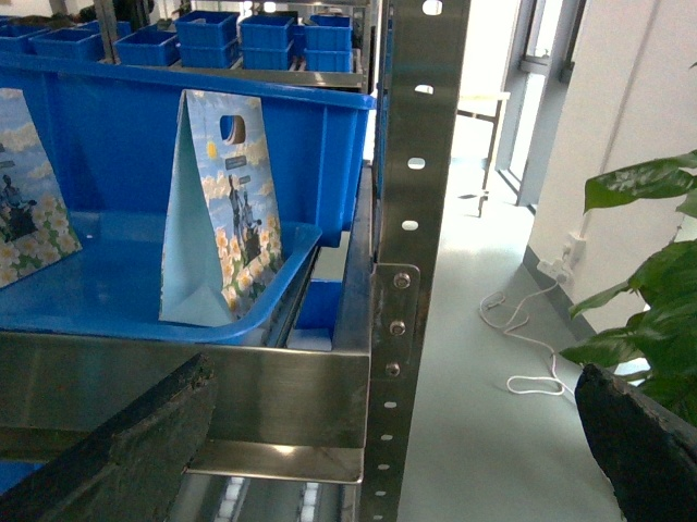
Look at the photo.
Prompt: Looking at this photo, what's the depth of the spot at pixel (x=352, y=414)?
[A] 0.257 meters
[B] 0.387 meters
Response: A

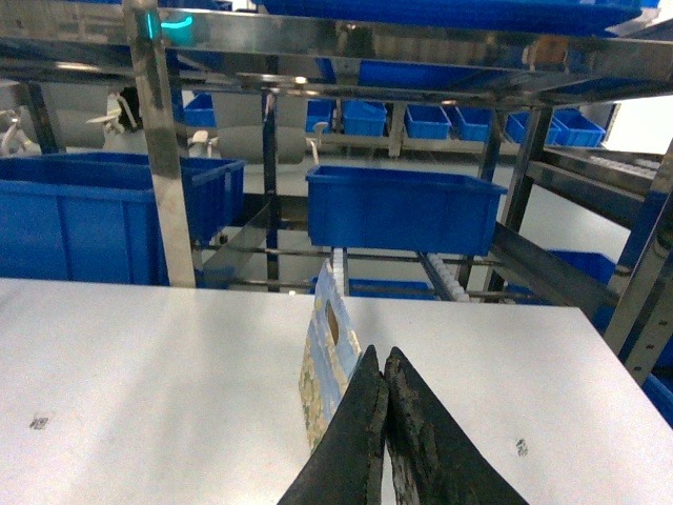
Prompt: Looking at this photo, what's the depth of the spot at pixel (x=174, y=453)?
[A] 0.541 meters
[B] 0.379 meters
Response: B

